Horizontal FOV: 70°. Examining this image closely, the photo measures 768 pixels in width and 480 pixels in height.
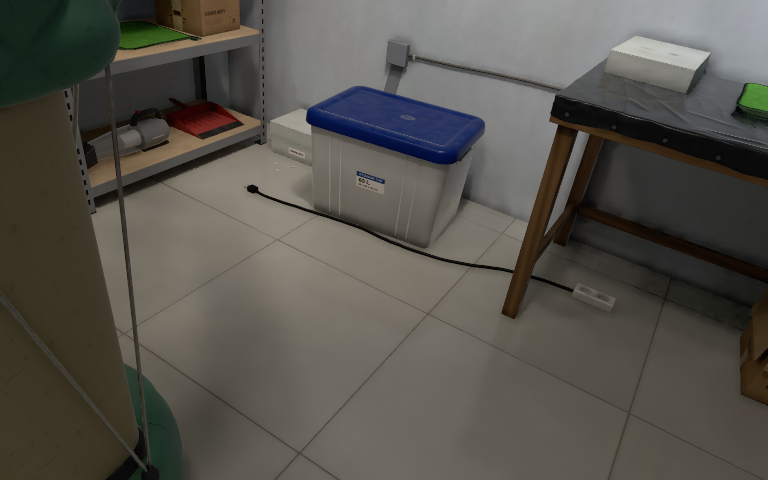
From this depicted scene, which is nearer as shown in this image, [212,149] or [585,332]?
[585,332]

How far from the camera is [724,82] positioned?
5.232 ft

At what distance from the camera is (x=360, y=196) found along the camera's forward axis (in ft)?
6.402

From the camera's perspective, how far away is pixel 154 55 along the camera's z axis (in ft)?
6.141

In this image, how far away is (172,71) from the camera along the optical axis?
2.462 m

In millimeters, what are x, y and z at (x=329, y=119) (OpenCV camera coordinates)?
(-183, -404, 1830)

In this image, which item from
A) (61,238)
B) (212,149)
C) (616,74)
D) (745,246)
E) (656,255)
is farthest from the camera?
(212,149)

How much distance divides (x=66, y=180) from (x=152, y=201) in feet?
4.853

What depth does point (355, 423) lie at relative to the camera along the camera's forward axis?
1297mm

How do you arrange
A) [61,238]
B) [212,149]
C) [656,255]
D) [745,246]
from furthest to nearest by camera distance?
[212,149]
[656,255]
[745,246]
[61,238]

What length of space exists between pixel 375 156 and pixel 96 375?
1229mm

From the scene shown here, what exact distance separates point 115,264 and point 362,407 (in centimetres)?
91.7

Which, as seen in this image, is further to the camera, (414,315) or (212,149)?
(212,149)

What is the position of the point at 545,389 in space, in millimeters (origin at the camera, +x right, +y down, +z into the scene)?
(431, 399, 1456)

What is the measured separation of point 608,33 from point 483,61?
0.440 meters

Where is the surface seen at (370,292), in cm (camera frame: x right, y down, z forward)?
(-4.2, 16.5, 171.4)

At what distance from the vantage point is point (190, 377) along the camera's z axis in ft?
4.451

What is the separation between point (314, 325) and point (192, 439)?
46.1 cm

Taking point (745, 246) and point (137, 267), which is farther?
point (745, 246)

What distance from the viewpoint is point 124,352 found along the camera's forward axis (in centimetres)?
140.0

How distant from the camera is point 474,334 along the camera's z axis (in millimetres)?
1605

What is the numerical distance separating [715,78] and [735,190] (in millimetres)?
372

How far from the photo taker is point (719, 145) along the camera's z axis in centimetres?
116.8
